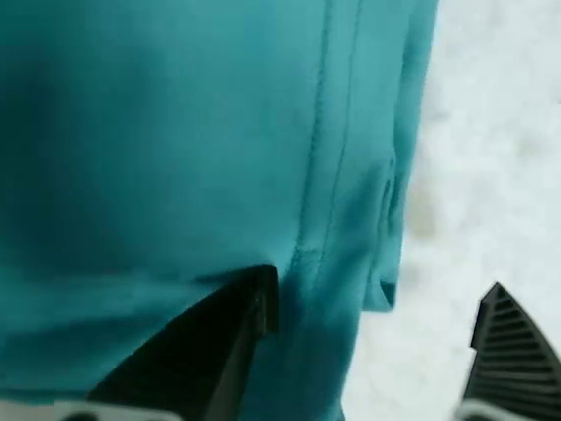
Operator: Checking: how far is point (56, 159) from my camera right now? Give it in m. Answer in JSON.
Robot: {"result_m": 0.126}
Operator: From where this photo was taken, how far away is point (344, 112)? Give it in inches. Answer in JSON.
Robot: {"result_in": 4.6}
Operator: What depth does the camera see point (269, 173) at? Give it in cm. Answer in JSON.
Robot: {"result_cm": 12.7}
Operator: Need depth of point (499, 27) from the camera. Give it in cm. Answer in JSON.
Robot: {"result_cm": 10.3}
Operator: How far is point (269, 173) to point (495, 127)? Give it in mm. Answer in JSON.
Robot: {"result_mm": 61}
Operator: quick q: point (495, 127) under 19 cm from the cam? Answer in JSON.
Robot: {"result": true}
